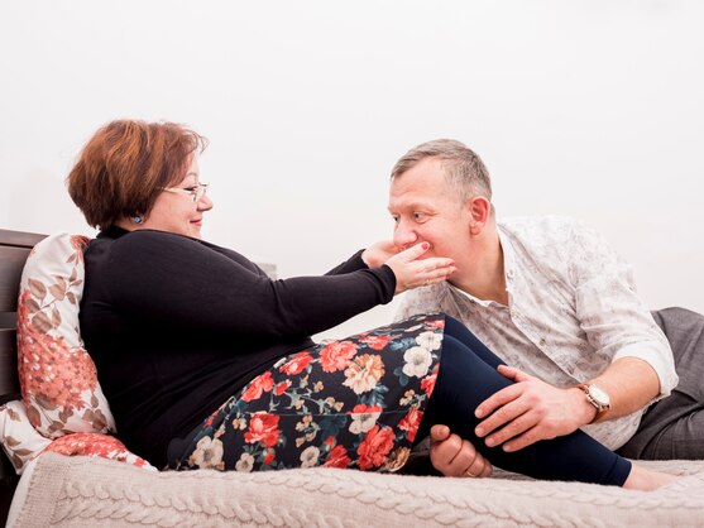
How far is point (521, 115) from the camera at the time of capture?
8.77 ft

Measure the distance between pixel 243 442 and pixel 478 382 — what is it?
0.42m

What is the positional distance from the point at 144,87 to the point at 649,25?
2046 mm

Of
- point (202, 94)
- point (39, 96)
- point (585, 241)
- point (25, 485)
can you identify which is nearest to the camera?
point (25, 485)

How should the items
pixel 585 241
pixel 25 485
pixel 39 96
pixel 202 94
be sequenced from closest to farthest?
pixel 25 485 → pixel 585 241 → pixel 39 96 → pixel 202 94

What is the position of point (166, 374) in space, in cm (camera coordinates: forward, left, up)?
(117, 34, -20)

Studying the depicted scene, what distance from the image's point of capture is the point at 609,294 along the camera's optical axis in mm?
1445

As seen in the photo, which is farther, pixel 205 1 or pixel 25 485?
pixel 205 1

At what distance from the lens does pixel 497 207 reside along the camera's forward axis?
267cm

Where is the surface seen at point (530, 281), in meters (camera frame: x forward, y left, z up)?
(1.59, -0.45, -0.04)

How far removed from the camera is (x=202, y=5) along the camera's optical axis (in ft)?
7.68

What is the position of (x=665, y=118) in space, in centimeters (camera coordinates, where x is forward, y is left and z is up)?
(264, -131, 61)

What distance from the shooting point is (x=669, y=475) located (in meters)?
1.14

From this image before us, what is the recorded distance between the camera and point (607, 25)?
266 cm

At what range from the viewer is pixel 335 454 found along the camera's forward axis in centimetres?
109

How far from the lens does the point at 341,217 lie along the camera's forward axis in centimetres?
259

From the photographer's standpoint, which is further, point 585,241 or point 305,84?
point 305,84

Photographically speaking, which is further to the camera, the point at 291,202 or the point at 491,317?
the point at 291,202

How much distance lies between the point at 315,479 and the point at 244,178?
65.3 inches

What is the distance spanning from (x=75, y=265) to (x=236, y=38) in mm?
1459

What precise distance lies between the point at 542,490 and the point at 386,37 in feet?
6.93

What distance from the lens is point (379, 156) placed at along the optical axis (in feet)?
8.60

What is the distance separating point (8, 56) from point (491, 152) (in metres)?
1.78
